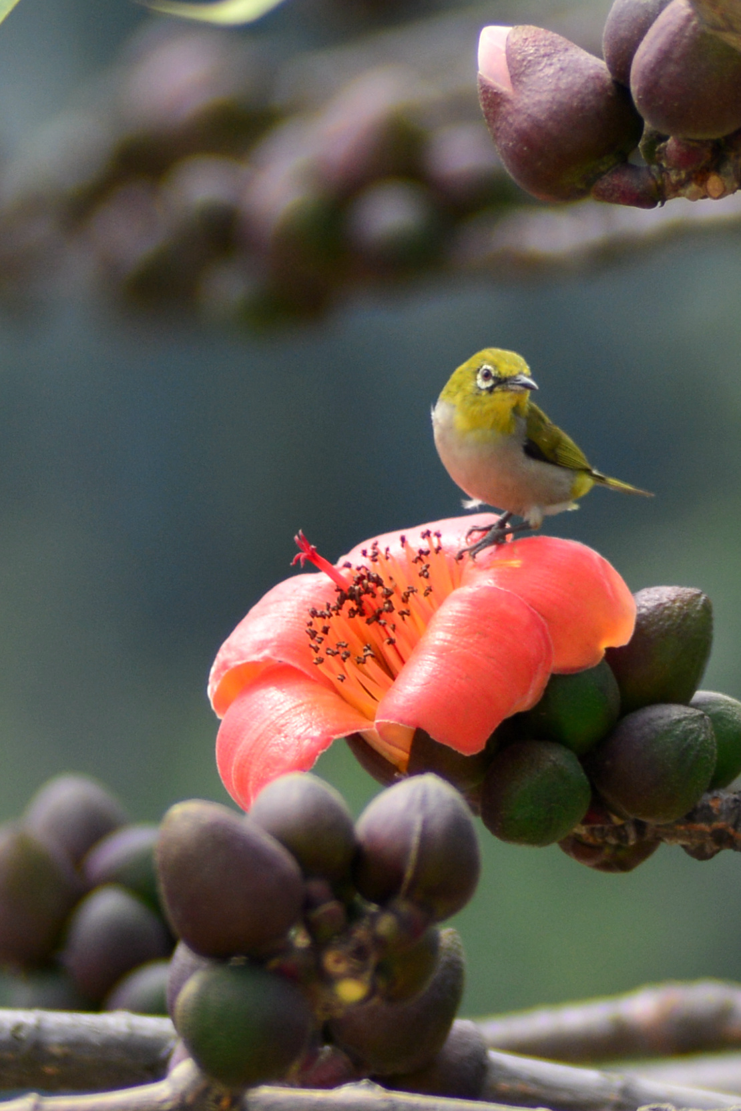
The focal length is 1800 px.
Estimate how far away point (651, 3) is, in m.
0.462
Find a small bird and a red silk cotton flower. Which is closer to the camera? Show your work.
Small bird: pixel (508, 448), depth ≈ 61.3 cm
Red silk cotton flower: pixel (409, 646), depth ≈ 53.0 cm
Depths: 53.0 < 61.3
Answer: red silk cotton flower
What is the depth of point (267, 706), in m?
0.497
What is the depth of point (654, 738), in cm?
48.4
